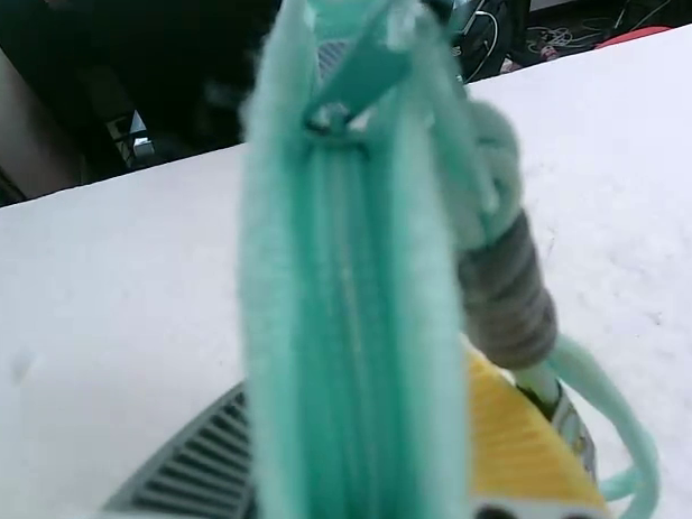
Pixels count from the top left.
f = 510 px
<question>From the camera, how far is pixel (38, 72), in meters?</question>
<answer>Depth: 1.212 metres.</answer>
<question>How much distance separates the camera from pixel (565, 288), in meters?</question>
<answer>It's about 0.310 metres away.</answer>
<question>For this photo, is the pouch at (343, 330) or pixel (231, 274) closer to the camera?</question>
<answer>It's the pouch at (343, 330).</answer>
